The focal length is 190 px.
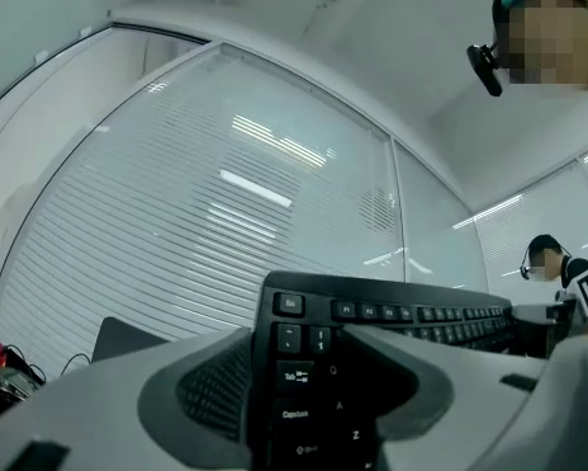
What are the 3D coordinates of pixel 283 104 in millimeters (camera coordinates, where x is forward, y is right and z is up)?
(821, -54, 634)

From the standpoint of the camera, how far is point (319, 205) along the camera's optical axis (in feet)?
2.188

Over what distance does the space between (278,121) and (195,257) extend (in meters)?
0.651

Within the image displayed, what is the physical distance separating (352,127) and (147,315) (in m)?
1.252

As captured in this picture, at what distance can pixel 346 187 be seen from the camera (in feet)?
2.525

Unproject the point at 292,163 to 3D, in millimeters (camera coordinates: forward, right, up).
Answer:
(690, -8, 271)

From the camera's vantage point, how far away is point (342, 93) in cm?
106.0

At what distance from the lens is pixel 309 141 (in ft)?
2.581

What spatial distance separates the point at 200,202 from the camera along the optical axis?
1.607 feet

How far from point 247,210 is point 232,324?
31.0 centimetres

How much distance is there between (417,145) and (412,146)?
0.481 ft

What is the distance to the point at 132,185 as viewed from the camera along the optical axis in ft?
1.363

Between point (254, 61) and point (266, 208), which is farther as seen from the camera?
point (254, 61)

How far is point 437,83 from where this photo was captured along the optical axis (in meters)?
1.535

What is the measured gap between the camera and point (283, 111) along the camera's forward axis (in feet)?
2.620

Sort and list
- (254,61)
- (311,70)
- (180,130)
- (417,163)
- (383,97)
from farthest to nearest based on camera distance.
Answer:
(383,97) > (417,163) > (311,70) > (254,61) > (180,130)

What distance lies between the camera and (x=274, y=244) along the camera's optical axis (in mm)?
540

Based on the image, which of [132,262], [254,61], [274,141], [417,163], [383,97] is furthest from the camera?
[383,97]

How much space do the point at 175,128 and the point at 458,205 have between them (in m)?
1.971

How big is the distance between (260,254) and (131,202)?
1.213 feet

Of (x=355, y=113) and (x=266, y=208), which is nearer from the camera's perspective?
(x=266, y=208)

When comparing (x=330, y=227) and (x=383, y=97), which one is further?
(x=383, y=97)

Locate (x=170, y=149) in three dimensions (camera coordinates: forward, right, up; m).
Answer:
(0.499, -0.378, 0.263)
